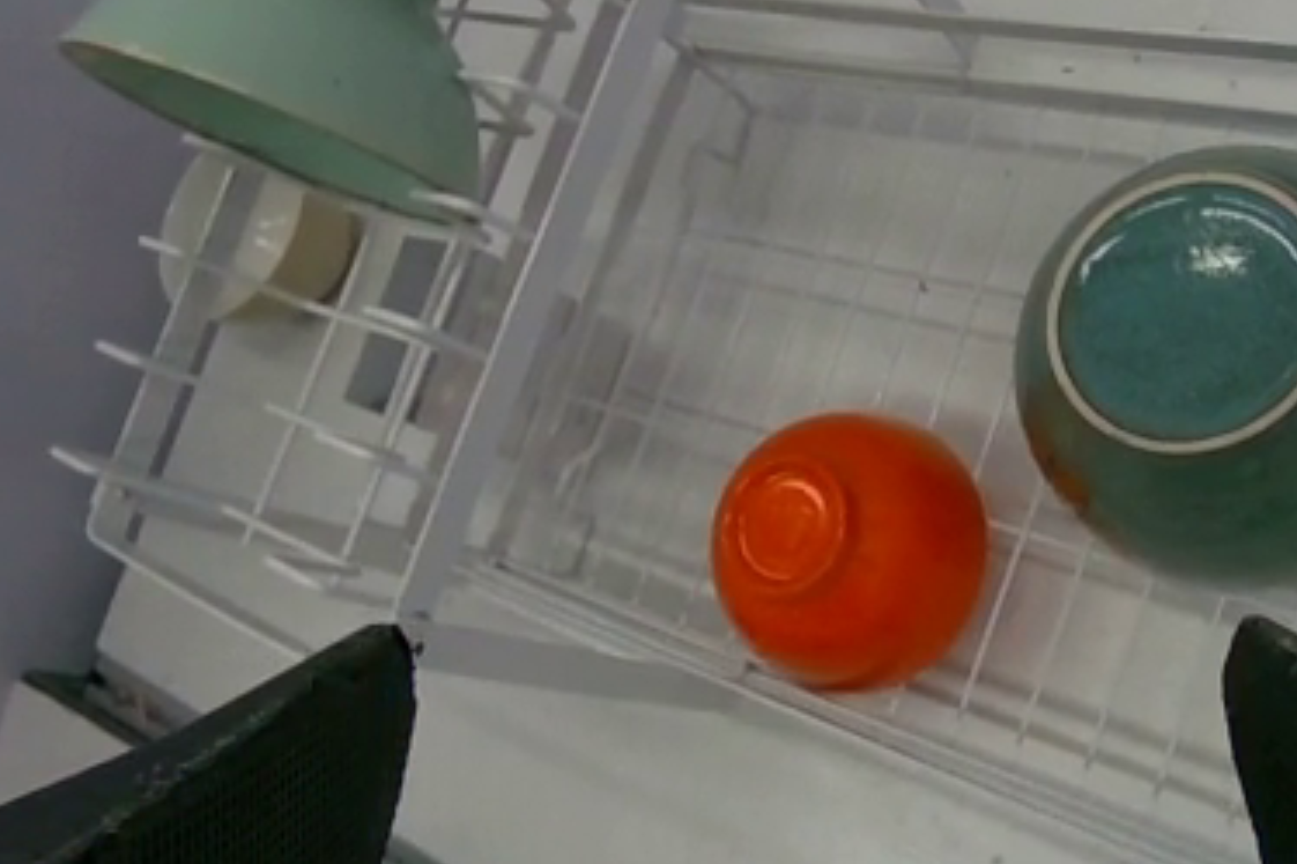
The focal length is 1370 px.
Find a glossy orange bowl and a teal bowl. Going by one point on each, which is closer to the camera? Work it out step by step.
Glossy orange bowl: at (847, 525), depth ~ 49.2 cm
Teal bowl: at (1246, 352), depth ~ 41.7 cm
Compare the depths: 41.7 < 49.2
Answer: teal bowl
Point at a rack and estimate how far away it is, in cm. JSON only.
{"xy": [761, 213], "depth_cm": 66.7}
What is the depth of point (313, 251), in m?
0.774
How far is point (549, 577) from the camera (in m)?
0.677
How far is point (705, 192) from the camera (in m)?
0.686
